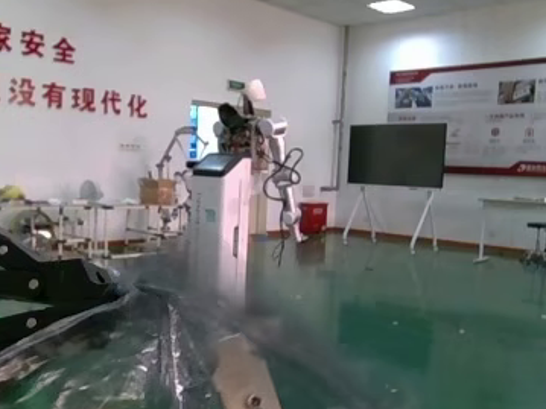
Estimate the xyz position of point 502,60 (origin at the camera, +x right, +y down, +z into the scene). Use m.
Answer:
(2.667, -1.680, 7.172)

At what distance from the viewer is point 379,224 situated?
785.4cm

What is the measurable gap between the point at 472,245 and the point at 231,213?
14.507 feet

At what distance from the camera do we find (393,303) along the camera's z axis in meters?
4.887

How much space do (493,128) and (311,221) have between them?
2.463 m

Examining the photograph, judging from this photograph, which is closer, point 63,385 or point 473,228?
point 63,385

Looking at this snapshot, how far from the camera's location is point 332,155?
8.468 meters

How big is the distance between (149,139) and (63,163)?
1.059 meters

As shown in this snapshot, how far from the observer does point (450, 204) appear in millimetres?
7385

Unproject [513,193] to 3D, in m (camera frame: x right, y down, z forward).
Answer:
(2.735, -0.117, 6.991)

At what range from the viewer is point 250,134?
4.075 m

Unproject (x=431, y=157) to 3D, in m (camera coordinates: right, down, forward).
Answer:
(1.855, -0.551, 7.189)

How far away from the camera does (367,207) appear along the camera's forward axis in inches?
314.45

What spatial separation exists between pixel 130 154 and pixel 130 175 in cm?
23.9

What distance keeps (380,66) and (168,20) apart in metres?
2.928

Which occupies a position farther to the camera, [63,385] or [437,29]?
[437,29]

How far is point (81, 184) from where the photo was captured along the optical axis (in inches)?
246.22

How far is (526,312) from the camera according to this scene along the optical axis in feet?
15.747

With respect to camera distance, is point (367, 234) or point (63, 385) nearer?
point (63, 385)

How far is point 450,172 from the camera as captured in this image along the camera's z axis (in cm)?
740.6

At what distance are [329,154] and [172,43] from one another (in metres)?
2.742
